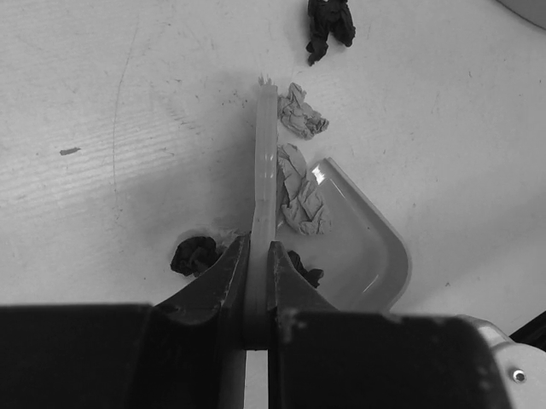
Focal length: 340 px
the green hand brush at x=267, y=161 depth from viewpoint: 16.2 cm
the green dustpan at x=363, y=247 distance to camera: 31.2 cm
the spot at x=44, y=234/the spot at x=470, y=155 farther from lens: the spot at x=470, y=155
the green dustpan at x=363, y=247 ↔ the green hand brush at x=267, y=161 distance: 18.3 cm
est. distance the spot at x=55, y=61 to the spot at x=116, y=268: 14.5 cm
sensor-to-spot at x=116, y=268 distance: 24.2 cm
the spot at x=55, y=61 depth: 21.7 cm
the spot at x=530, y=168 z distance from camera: 39.2 cm
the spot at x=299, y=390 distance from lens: 2.9 cm
